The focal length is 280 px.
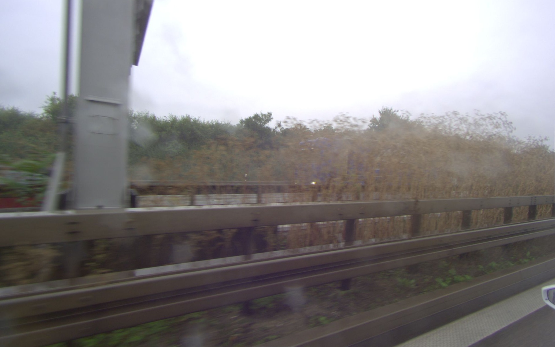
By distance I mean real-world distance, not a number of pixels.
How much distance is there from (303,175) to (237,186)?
1318 millimetres

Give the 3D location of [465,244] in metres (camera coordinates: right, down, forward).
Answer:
(2.65, 0.95, 4.06)

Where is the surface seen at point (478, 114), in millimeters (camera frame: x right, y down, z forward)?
(3987, -1168, 5697)

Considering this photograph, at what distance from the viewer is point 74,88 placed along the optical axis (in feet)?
9.64

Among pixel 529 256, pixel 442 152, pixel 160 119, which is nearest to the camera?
pixel 442 152

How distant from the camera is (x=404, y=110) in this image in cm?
531

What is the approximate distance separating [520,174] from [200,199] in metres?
7.27

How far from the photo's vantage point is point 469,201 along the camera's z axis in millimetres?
4443

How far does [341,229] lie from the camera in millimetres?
3833

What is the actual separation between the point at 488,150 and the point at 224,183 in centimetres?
464

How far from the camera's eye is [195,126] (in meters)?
28.1

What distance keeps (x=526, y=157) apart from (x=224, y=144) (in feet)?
19.7

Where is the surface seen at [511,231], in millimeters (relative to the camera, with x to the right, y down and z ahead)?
(4031, 936, 4951)

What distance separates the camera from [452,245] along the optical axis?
4036 mm

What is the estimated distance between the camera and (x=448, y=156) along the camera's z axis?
4891 mm

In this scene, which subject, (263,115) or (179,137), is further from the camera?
(263,115)

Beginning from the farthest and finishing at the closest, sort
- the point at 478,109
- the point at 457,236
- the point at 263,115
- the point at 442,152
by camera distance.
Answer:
the point at 263,115
the point at 478,109
the point at 442,152
the point at 457,236

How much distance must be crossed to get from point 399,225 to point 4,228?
5.36 meters

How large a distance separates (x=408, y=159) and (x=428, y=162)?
56 cm

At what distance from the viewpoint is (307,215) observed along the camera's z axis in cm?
288

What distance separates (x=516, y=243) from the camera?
5490mm

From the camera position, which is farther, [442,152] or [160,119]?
[160,119]

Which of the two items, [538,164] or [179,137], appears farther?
[179,137]
